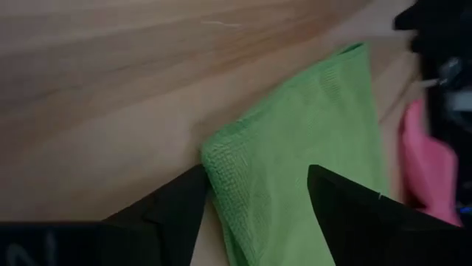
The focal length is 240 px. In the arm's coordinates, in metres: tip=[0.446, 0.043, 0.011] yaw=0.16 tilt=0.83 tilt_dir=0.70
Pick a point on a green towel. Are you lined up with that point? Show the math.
Green towel: pixel (310, 125)
Going straight down, the gripper lands at: (248, 175)
Error right in the image ≈ 0.058 m
Error up in the image ≈ 0.027 m
Image right, in the arm's axes = (cos(yaw), sin(yaw)) = (cos(0.16), sin(0.16)) = (0.987, 0.159)
Image up, in the arm's axes = (-sin(yaw), cos(yaw)) = (-0.159, 0.987)
Move = error right · image right + error up · image up = 0.058 · (0.987, 0.159) + 0.027 · (-0.159, 0.987) = (0.053, 0.036) m
Target = tip + move = (0.446, 0.043) + (0.053, 0.036) = (0.499, 0.079) m
Length of the move = √(0.053² + 0.036²) = 0.064 m
Lined up (within 0.02 m)? 0.064 ≥ 0.02, so no
